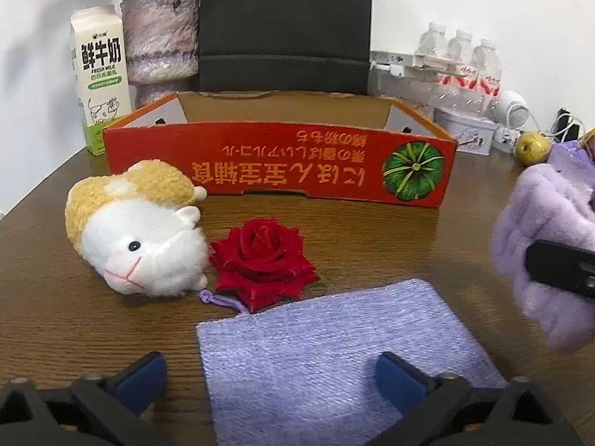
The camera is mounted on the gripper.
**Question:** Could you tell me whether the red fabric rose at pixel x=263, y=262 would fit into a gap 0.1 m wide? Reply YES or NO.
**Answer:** YES

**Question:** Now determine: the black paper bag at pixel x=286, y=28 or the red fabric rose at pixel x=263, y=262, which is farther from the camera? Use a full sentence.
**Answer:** In this photo, of the black paper bag at pixel x=286, y=28 and the red fabric rose at pixel x=263, y=262, the more distant one is the black paper bag.

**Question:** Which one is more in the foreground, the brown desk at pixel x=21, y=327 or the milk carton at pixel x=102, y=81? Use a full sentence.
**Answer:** Between the brown desk at pixel x=21, y=327 and the milk carton at pixel x=102, y=81, the one that comes first in depth is the brown desk.

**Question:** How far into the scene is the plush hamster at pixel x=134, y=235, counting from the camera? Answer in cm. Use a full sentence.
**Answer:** The plush hamster at pixel x=134, y=235 lies at roughly 16.9 cm from the camera.

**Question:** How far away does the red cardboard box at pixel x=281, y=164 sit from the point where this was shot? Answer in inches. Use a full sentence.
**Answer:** The camera sees the red cardboard box at pixel x=281, y=164 at a depth of 11.2 in.

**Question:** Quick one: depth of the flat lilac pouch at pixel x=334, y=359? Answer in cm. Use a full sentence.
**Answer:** Relative to the camera, the flat lilac pouch at pixel x=334, y=359 sits at a depth of 15.6 cm.

